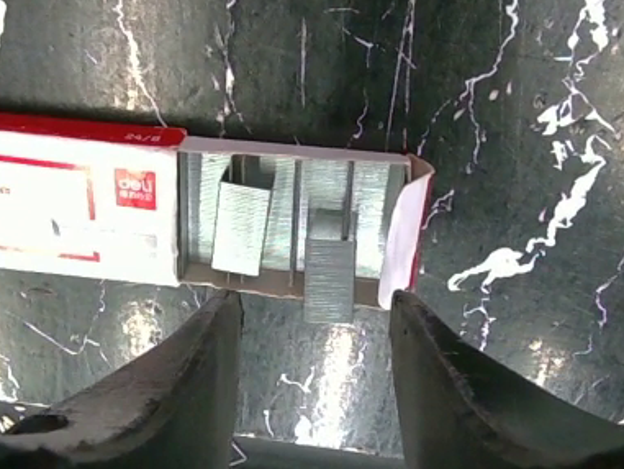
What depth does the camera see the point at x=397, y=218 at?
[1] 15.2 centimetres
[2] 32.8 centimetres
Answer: 1
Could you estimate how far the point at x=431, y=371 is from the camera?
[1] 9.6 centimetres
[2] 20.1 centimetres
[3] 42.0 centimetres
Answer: 1
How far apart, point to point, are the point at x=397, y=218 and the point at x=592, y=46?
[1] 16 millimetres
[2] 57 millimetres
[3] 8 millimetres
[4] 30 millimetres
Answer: 2
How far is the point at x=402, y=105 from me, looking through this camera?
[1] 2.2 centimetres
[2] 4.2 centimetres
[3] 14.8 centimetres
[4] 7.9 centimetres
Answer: 3
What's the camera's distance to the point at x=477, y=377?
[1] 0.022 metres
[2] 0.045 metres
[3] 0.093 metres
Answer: 3
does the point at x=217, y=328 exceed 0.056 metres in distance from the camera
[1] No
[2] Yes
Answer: 2
